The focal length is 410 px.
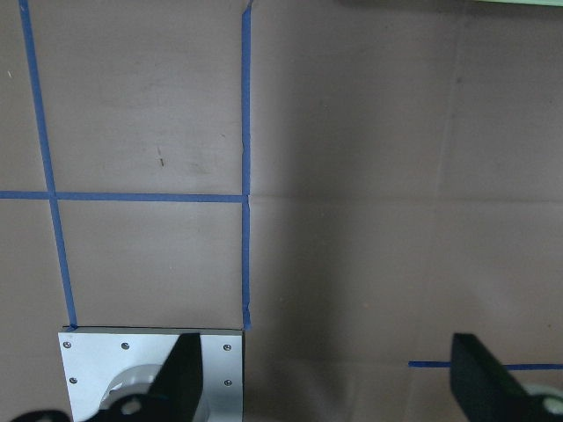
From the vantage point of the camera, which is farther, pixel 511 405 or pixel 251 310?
pixel 251 310

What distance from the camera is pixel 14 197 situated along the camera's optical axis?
0.503 metres

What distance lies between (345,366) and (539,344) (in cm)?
28.2

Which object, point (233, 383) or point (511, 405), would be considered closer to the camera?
point (511, 405)

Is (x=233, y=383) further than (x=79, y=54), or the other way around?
(x=233, y=383)

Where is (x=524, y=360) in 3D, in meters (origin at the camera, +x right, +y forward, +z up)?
(0.350, 0.593, -0.219)

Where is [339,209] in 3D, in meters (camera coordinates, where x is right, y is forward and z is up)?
(0.069, 0.518, 0.001)

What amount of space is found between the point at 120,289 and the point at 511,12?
0.584 m

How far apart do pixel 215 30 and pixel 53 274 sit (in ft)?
1.231

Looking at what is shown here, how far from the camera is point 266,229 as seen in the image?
1.719 ft

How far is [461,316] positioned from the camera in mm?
569

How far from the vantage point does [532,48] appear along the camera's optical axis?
46.5 cm

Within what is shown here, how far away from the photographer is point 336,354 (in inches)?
22.93

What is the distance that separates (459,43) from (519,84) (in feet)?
0.292

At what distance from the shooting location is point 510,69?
1.546ft

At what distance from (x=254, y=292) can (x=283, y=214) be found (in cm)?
11.8

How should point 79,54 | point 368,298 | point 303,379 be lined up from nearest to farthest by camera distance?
point 79,54, point 368,298, point 303,379

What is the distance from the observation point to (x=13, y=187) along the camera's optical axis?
50.0 cm

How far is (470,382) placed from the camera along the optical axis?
130mm

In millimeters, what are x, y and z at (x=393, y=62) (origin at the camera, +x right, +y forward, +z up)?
(124, 466, 169)

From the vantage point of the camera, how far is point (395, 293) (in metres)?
0.555

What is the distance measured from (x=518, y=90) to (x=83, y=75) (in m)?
0.505

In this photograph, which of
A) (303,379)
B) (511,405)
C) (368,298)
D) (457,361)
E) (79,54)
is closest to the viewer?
(511,405)
